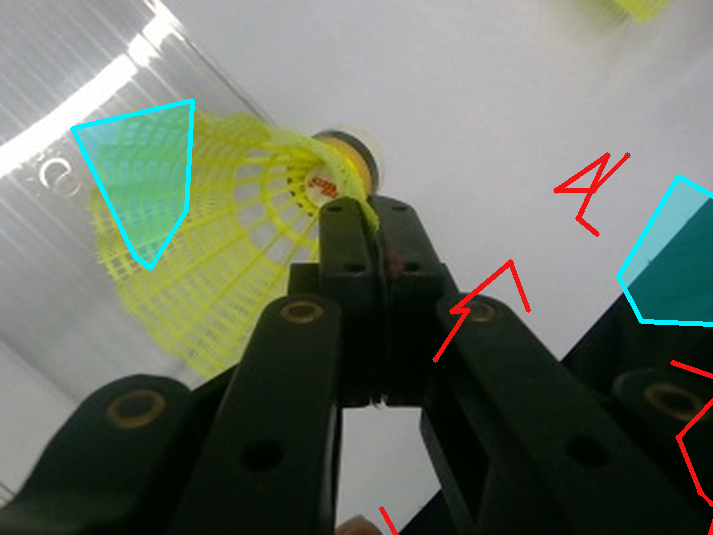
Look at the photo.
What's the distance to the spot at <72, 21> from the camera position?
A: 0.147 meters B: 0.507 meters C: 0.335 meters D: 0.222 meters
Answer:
D
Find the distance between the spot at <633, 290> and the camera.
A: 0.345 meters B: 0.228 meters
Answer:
A
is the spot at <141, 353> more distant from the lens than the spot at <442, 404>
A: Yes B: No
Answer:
A
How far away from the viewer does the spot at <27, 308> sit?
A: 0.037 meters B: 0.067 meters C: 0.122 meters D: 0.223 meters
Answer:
D
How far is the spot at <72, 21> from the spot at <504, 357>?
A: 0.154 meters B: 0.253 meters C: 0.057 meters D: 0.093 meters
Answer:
B
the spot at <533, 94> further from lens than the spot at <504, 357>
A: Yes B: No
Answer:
A
